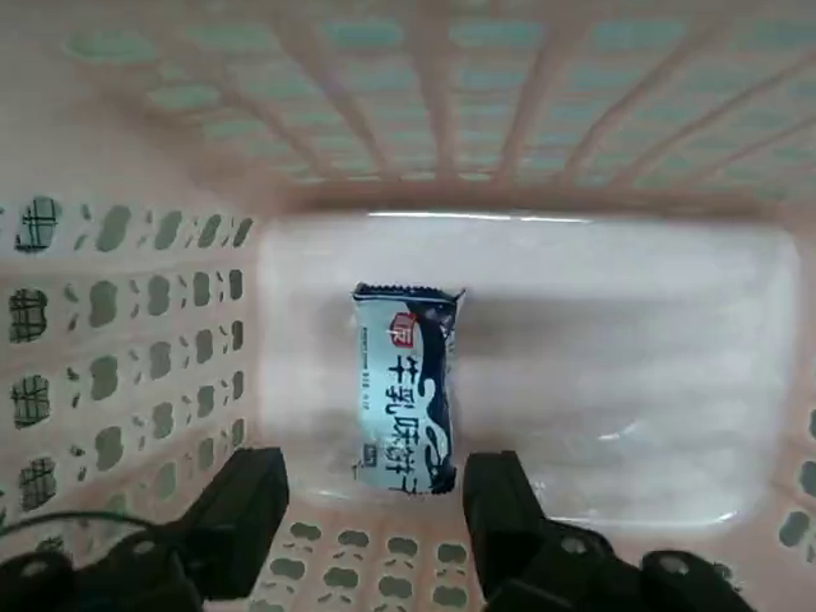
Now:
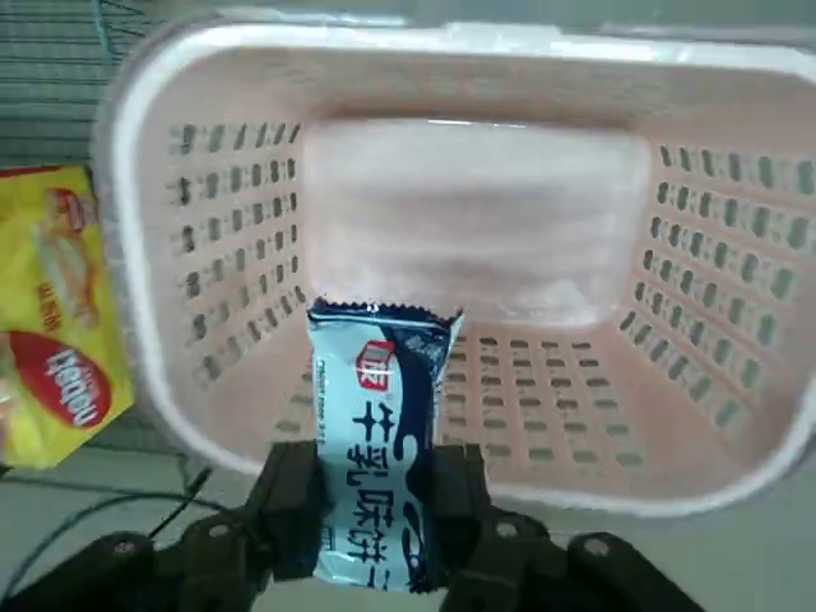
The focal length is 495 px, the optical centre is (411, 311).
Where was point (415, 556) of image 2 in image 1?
moved
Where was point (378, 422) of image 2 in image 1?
moved
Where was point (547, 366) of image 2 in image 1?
out of view
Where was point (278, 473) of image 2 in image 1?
on the gripper
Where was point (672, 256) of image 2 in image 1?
out of view
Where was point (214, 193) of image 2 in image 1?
[30, 327]
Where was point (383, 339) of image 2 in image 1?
moved
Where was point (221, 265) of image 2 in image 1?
[43, 471]
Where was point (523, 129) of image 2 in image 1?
[595, 222]
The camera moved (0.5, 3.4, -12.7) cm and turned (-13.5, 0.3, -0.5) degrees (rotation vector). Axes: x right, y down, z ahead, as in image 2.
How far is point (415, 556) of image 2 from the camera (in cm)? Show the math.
Match in image 1: it moved, so can't triangulate
Depth by eye ≈ 12.1 cm
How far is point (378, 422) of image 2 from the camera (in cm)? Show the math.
Match in image 1: it moved, so can't triangulate
Depth by eye ≈ 11.7 cm
